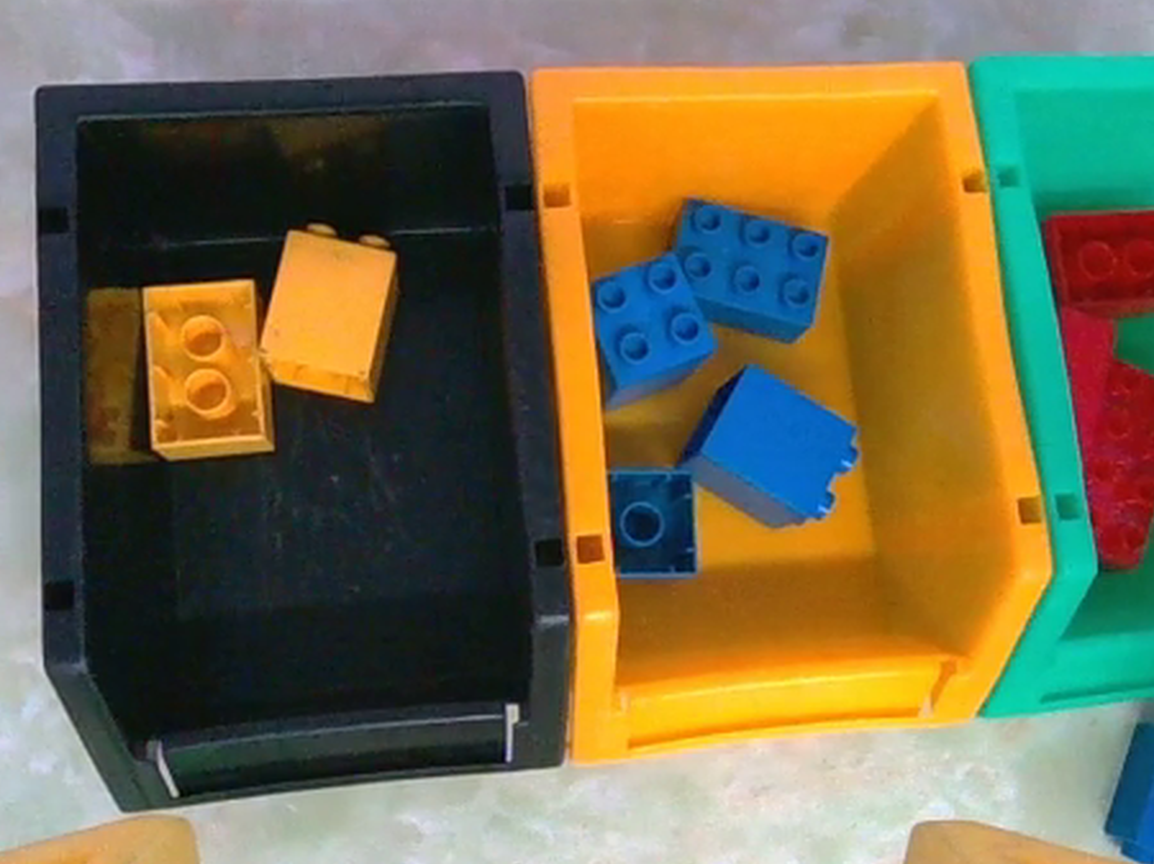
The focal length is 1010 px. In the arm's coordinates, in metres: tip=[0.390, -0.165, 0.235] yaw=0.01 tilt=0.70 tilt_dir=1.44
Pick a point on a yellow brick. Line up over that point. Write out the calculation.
Yellow brick: pixel (329, 311)
Spot straight below the gripper: (474, 723)
Gap right in the picture ≈ -0.044 m
Gap up in the picture ≈ 0.113 m
Picture right, in the arm's axes = (cos(yaw), sin(yaw)) = (cos(0.01), sin(0.01)) = (1.000, 0.010)
Picture up, in the arm's axes = (-sin(yaw), cos(yaw)) = (-0.010, 1.000)
Move = gap right × picture right + gap up × picture up = -0.044 × (1.000, 0.010) + 0.113 × (-0.010, 1.000) = (-0.045, 0.113) m
Target = tip + move = (0.390, -0.165) + (-0.045, 0.113) = (0.345, -0.052) m
Length of the move = √((-0.045)² + 0.113²) = 0.122 m
Lined up to begin with (within 0.02 m)? 0.122 ≥ 0.02, so no
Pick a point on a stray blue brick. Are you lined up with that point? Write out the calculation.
Stray blue brick: pixel (752, 267)
Spot straight below the gripper: (474, 723)
Gap right in the picture ≈ 0.083 m
Gap up in the picture ≈ 0.137 m
Picture right, in the arm's axes = (cos(yaw), sin(yaw)) = (cos(0.01), sin(0.01)) = (1.000, 0.010)
Picture up, in the arm's axes = (-sin(yaw), cos(yaw)) = (-0.010, 1.000)
Move = gap right × picture right + gap up × picture up = 0.083 × (1.000, 0.010) + 0.137 × (-0.010, 1.000) = (0.082, 0.138) m
Target = tip + move = (0.390, -0.165) + (0.082, 0.138) = (0.472, -0.027) m
Length of the move = √(0.082² + 0.138²) = 0.161 m
Lined up (within 0.02 m)? 0.161 ≥ 0.02, so no
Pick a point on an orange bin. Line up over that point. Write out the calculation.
Orange bin: pixel (878, 614)
Spot straight below the gripper: (474, 723)
Gap right in the picture ≈ 0.129 m
Gap up in the picture ≈ 0.033 m
Picture right, in the arm's axes = (cos(yaw), sin(yaw)) = (cos(0.01), sin(0.01)) = (1.000, 0.010)
Picture up, in the arm's axes = (-sin(yaw), cos(yaw)) = (-0.010, 1.000)
Move = gap right × picture right + gap up × picture up = 0.129 × (1.000, 0.010) + 0.033 × (-0.010, 1.000) = (0.129, 0.034) m
Target = tip + move = (0.390, -0.165) + (0.129, 0.034) = (0.519, -0.131) m
Length of the move = √(0.129² + 0.034²) = 0.133 m
Lined up to begin with (within 0.02 m)? 0.133 ≥ 0.02, so no
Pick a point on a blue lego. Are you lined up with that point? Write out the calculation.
Blue lego: pixel (770, 452)
Spot straight below the gripper: (474, 723)
Gap right in the picture ≈ 0.085 m
Gap up in the picture ≈ 0.077 m
Picture right, in the arm's axes = (cos(yaw), sin(yaw)) = (cos(0.01), sin(0.01)) = (1.000, 0.010)
Picture up, in the arm's axes = (-sin(yaw), cos(yaw)) = (-0.010, 1.000)
Move = gap right × picture right + gap up × picture up = 0.085 × (1.000, 0.010) + 0.077 × (-0.010, 1.000) = (0.084, 0.078) m
Target = tip + move = (0.390, -0.165) + (0.084, 0.078) = (0.474, -0.087) m
Length of the move = √(0.084² + 0.078²) = 0.115 m
Lined up (within 0.02 m)? 0.115 ≥ 0.02, so no
